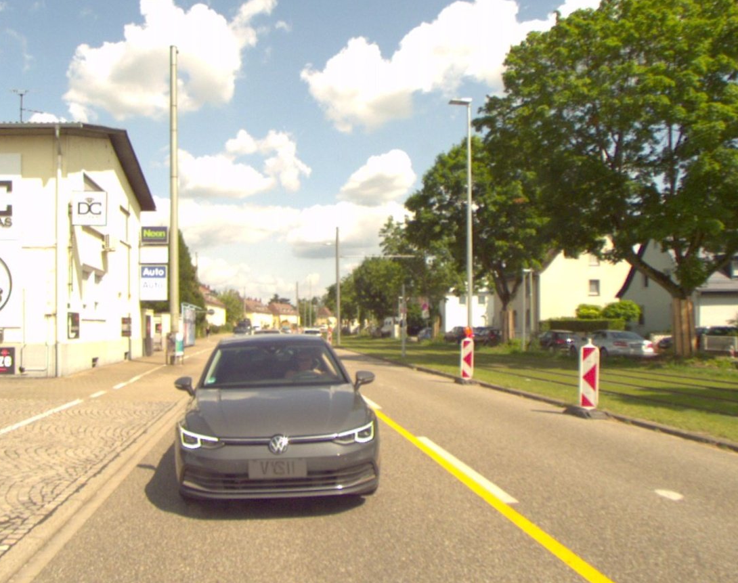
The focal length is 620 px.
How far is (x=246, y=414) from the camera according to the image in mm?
5273

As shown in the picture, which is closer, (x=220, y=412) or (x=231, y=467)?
(x=231, y=467)

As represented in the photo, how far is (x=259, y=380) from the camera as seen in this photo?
306 inches

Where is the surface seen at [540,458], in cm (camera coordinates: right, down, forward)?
(195, 201, 774)

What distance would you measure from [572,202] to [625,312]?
23334 mm

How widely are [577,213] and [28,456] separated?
24497 mm

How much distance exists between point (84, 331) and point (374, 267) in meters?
56.8

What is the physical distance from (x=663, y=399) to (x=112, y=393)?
1283cm

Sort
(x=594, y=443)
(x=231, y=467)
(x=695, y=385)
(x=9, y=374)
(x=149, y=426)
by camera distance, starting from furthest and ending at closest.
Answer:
1. (x=695, y=385)
2. (x=9, y=374)
3. (x=149, y=426)
4. (x=594, y=443)
5. (x=231, y=467)

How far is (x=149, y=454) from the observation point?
25.3ft

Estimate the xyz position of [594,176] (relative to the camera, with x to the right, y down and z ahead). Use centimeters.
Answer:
(755, -394, 2365)

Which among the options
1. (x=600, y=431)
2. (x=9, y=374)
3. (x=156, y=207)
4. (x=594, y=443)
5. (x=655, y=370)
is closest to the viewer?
(x=594, y=443)

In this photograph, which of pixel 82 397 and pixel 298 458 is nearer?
pixel 298 458

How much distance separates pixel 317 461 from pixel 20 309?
15199mm

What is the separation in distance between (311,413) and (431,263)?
170 feet

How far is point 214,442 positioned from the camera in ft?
15.5

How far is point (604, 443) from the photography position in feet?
30.1

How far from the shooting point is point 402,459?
748cm

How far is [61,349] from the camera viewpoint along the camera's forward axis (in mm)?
16408

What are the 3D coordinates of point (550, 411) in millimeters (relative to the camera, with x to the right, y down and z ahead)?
(3336, 2343, 12583)

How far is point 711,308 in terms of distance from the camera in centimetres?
4615

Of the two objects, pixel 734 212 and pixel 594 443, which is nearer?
pixel 594 443

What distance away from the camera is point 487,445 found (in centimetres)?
850
